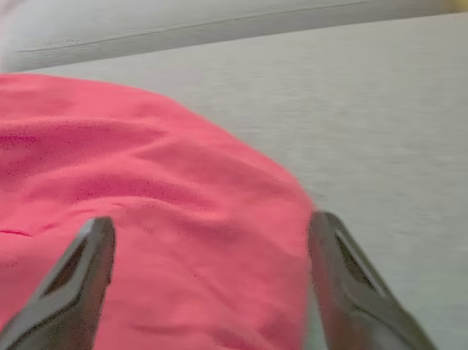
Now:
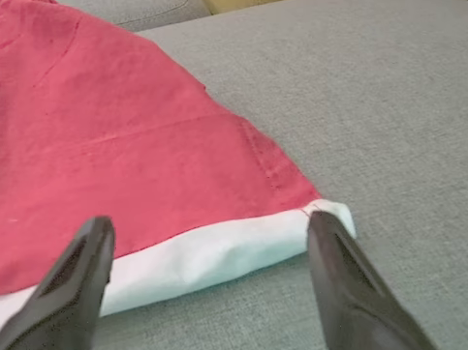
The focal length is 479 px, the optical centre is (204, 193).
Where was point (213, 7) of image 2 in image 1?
out of view
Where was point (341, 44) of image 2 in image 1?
out of view
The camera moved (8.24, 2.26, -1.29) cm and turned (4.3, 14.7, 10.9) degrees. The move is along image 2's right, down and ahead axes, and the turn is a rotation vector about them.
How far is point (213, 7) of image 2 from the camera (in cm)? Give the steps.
In image 1: out of view, so can't triangulate
Depth ≈ 65.8 cm
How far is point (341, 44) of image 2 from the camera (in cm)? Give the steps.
In image 1: out of view, so can't triangulate
Depth ≈ 33.7 cm
